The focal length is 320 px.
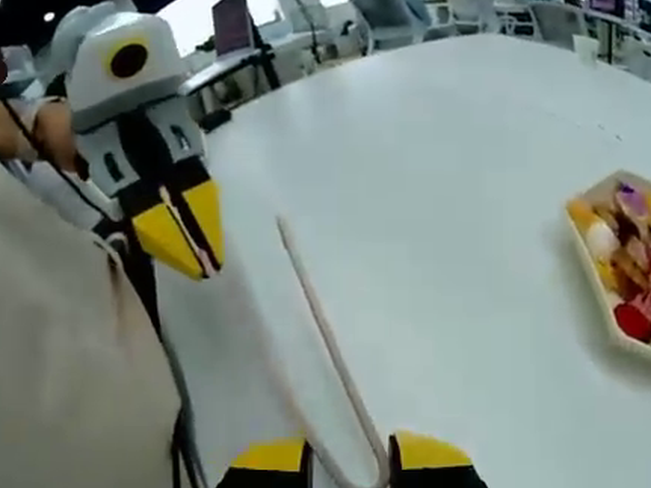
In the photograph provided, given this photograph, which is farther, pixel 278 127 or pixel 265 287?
pixel 278 127

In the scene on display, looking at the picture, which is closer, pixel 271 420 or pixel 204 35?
pixel 271 420

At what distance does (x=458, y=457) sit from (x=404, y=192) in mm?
261

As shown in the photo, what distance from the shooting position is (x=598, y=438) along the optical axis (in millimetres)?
105

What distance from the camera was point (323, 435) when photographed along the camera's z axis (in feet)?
0.54

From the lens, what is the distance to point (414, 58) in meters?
0.70

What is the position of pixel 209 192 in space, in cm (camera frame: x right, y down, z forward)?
(-6.7, -3.1, 17.6)

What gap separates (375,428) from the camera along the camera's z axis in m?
0.16

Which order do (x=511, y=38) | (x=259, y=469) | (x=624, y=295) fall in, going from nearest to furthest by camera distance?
(x=259, y=469) < (x=624, y=295) < (x=511, y=38)

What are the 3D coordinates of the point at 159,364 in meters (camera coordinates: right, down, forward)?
(-0.135, 0.091, 0.218)

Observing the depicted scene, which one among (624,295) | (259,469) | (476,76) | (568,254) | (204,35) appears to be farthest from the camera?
(204,35)

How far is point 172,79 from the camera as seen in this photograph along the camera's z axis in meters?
0.17

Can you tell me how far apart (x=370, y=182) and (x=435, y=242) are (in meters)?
0.11

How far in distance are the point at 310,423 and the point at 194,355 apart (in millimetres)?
121

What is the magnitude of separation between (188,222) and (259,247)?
142 mm

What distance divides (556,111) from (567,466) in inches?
18.73

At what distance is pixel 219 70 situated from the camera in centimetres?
81.4

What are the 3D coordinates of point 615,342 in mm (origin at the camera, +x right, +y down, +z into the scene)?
(179, 53, 130)

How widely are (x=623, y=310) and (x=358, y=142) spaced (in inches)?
13.88

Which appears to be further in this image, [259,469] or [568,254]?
[568,254]

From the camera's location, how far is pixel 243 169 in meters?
0.45

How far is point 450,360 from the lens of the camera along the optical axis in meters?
0.18

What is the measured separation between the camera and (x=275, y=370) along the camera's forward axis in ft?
0.68
